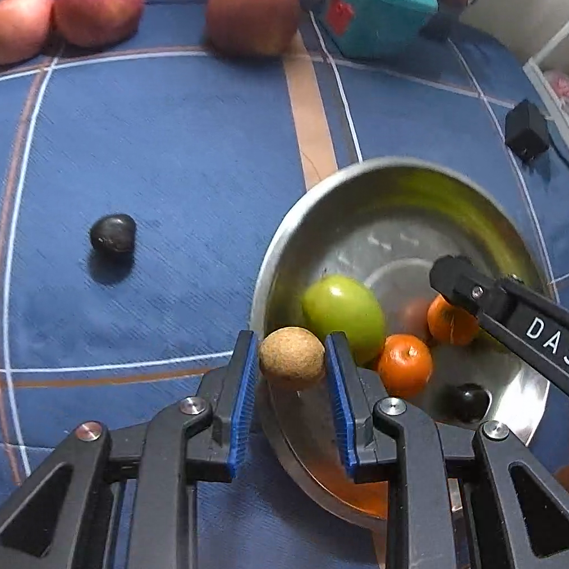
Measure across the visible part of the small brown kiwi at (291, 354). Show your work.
Actual size ~ 2.4 cm
Opposite edges: (290, 326), (293, 389)
Size in the image = sqrt((293 - 290)**2 + (389 - 326)**2) = 63 px
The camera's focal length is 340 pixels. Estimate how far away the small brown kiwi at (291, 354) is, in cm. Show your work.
Distance from the camera = focal length * actual size / size in the image = 340 * 2.4 / 63 = 13.0 cm
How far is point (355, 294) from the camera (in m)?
0.17
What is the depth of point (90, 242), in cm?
16.3
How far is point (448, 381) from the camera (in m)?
0.21
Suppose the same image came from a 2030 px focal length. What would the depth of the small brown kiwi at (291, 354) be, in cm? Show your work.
Distance from the camera = focal length * actual size / size in the image = 2030 * 2.4 / 63 = 77.3 cm
